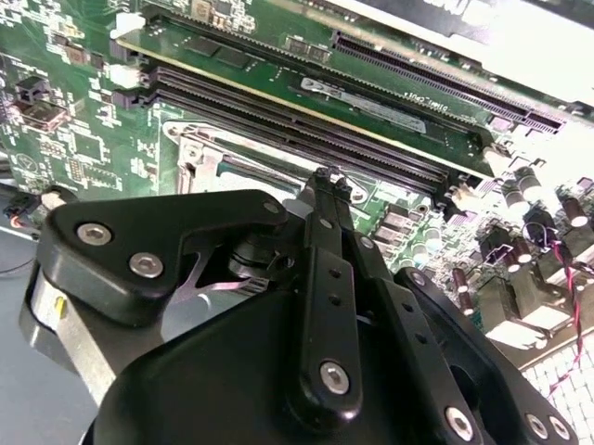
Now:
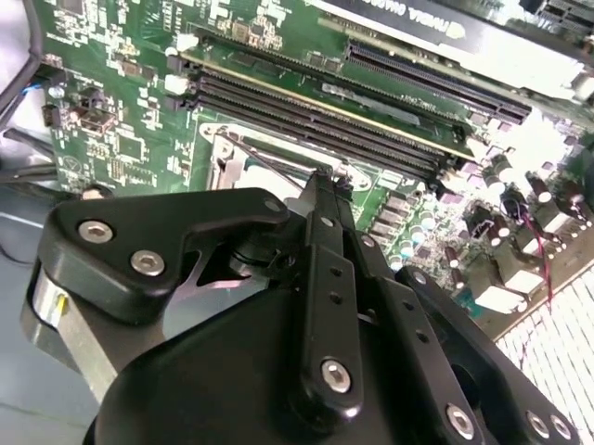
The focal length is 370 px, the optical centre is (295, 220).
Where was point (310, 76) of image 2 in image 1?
[288, 68]
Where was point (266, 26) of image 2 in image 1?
[234, 3]
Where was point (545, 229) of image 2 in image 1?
[576, 258]
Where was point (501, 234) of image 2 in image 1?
[521, 260]
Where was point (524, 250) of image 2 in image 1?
[548, 280]
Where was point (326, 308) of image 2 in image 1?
on the gripper
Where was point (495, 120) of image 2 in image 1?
[522, 126]
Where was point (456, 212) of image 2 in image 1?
[467, 231]
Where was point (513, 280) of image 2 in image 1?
[532, 316]
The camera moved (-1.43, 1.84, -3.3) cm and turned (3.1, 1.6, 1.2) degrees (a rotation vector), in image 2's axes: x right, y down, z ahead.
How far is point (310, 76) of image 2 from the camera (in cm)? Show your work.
Same point in image 1: (288, 68)
Lens distortion: small
With the camera's turn undone = (288, 68) rotated by (-3.1, -1.6, -1.2) degrees = (275, 91)
Disparity in x = 275 - 310 = -35 px
Pixels from centre = 275 - 295 = -20 px
Depth = (focal length * move right - pixels from centre * move ahead) / disparity = (370 * (-1.43) - (-20) * (-3.3)) / (-35) = (-529.1 - 66) / (-35) = -595.1 / (-35) = 17.0 cm
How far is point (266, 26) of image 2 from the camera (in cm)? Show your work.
Same point in image 1: (234, 3)
Lens distortion: small
With the camera's turn undone = (234, 3) rotated by (-3.1, -1.6, -1.2) degrees = (221, 29)
Disparity in x = 221 - 266 = -45 px
Pixels from centre = 221 - 295 = -74 px
Depth = (focal length * move right - pixels from centre * move ahead) / disparity = (370 * (-1.43) - (-74) * (-3.3)) / (-45) = (-529.1 - 244.2) / (-45) = -773.3 / (-45) = 17.2 cm
